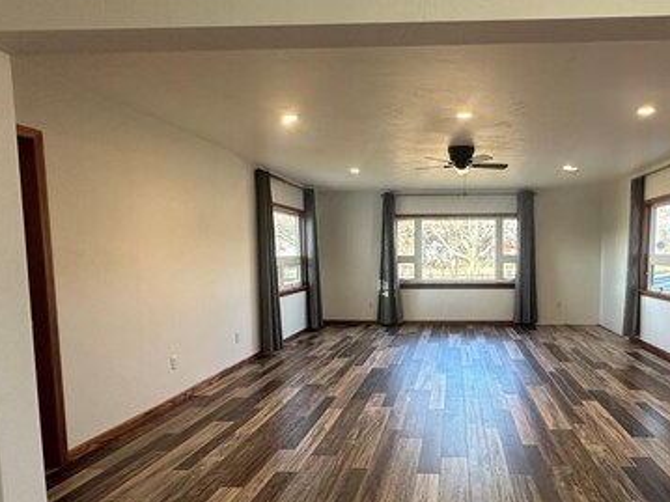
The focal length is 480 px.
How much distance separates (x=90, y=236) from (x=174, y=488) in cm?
179

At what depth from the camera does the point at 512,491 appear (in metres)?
2.32

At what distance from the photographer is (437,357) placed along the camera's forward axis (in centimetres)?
564

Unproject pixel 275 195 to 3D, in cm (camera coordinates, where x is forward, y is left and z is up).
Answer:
(682, 70, 70)

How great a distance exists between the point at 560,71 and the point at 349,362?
3933 millimetres

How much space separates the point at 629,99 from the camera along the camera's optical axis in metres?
3.03

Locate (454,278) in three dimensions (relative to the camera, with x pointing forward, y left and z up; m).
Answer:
(8.02, -2.12, -0.50)

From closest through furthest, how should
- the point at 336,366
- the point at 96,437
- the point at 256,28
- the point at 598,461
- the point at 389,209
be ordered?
the point at 256,28 → the point at 598,461 → the point at 96,437 → the point at 336,366 → the point at 389,209

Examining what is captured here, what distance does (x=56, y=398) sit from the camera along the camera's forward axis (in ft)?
10.7

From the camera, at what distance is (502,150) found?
4726 mm

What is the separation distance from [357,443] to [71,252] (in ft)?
7.24

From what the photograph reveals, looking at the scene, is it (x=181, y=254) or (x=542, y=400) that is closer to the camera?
(x=542, y=400)

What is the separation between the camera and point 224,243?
17.8ft

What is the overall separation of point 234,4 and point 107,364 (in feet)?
9.35

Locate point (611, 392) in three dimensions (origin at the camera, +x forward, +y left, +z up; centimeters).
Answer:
(385, -253, -130)

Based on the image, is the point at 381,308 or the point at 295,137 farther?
the point at 381,308

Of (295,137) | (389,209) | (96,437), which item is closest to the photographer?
(96,437)

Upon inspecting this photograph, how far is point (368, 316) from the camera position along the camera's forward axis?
8.36 m

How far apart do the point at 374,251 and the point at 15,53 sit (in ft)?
21.5

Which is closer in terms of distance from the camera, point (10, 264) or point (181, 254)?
point (10, 264)

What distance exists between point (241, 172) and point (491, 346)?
3785 mm

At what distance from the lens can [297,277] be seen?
7.74 metres

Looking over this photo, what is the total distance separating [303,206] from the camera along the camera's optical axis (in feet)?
25.6
